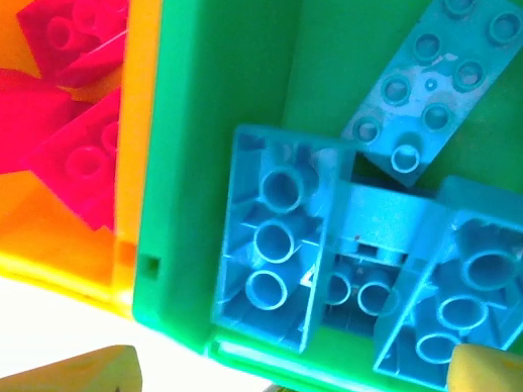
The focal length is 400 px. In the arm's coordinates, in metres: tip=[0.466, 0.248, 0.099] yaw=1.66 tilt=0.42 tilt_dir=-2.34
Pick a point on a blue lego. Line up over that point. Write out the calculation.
Blue lego: at (472, 31)
Spot straight below the gripper: (325, 306)
Offset right in the image ≈ 0.043 m
Offset up in the image ≈ 0.087 m
Image right, in the arm's axes = (cos(yaw), sin(yaw)) = (cos(1.66), sin(1.66)) = (-0.089, 0.996)
Image up, in the arm's axes = (-sin(yaw), cos(yaw)) = (-0.996, -0.089)
Move = offset right * image right + offset up * image up = 0.043 * (-0.089, 0.996) + 0.087 * (-0.996, -0.089) = (-0.090, 0.035) m
Target = tip + move = (0.466, 0.248) + (-0.090, 0.035) = (0.376, 0.283) m
Distance to move = sqrt((-0.090)^2 + 0.035^2) = 0.097 m
Lined up before the move (within 0.02 m)? 0.097 >= 0.02, so no
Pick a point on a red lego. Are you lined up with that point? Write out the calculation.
Red lego: at (14, 109)
Spot straight below the gripper: (325, 306)
Offset right in the image ≈ -0.117 m
Offset up in the image ≈ 0.069 m
Image right, in the arm's axes = (cos(yaw), sin(yaw)) = (cos(1.66), sin(1.66)) = (-0.089, 0.996)
Image up, in the arm's axes = (-sin(yaw), cos(yaw)) = (-0.996, -0.089)
Move = offset right * image right + offset up * image up = -0.117 * (-0.089, 0.996) + 0.069 * (-0.996, -0.089) = (-0.058, -0.123) m
Target = tip + move = (0.466, 0.248) + (-0.058, -0.123) = (0.408, 0.125) m
Distance to move = sqrt((-0.058)^2 + (-0.123)^2) = 0.136 m
Lined up (within 0.02 m)? 0.136 >= 0.02, so no
